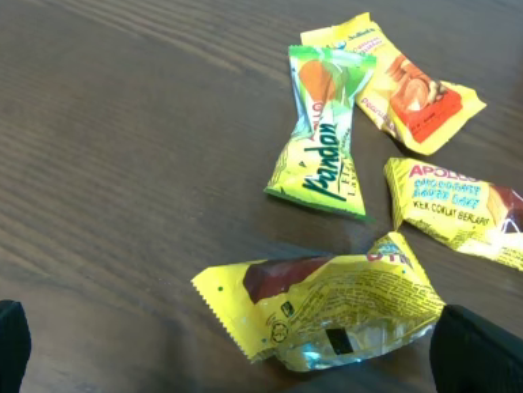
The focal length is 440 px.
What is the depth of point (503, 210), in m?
0.237
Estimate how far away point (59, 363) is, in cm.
18.7
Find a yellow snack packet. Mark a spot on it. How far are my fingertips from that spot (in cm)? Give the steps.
Where the fingertips would meet: at (222, 326), depth ≈ 9.5 cm
Yellow snack packet: at (322, 312), depth ≈ 18.1 cm
Forward = object depth - fingertip depth = 18.1 - 9.5 = 8.6 cm
Right of the fingertips ≈ 4.0 cm
Down from the fingertips ≈ 2.5 cm
Total distance = √(forward² + right² + down²) = √(8.6² + 4.0² + 2.5²) = 9.8 cm
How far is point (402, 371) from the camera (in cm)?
20.3
